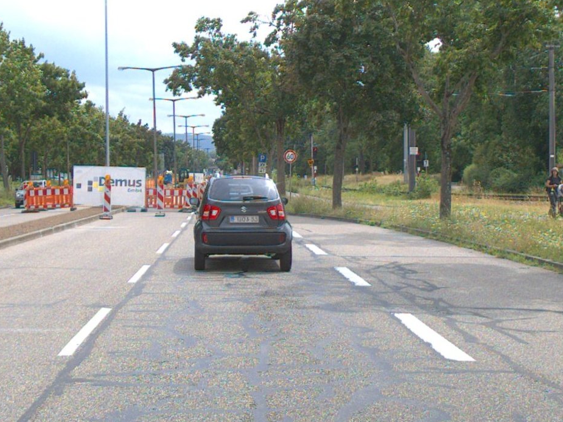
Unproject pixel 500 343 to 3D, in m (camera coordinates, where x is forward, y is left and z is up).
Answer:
(9.58, -2.12, -1.22)

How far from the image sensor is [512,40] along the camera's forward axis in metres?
27.6

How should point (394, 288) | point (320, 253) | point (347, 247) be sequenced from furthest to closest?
1. point (347, 247)
2. point (320, 253)
3. point (394, 288)

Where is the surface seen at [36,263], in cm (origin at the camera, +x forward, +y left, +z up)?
(1773, 444, -91)

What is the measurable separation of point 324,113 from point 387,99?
6940 mm

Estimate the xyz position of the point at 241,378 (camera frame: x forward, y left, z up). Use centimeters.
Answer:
(773, 31, -125)

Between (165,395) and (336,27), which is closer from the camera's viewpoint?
(165,395)

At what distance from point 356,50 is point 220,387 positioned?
31.8m

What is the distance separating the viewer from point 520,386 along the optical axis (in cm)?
754

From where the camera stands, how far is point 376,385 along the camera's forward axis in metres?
7.51

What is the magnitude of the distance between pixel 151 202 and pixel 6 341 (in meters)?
37.7

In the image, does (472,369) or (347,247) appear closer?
(472,369)

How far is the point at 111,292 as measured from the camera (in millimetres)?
13050

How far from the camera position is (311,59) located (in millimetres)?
38214

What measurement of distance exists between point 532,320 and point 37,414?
6.37 metres

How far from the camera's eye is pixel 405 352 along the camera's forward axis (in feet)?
29.3

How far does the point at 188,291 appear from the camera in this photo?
13.3 m

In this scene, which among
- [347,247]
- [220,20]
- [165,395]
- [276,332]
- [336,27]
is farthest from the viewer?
[220,20]

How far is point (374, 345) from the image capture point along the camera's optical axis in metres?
9.29

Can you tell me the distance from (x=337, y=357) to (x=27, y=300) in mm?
5342

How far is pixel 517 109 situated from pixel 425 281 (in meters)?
60.4

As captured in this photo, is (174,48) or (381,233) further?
(174,48)

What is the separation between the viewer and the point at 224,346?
9183 millimetres
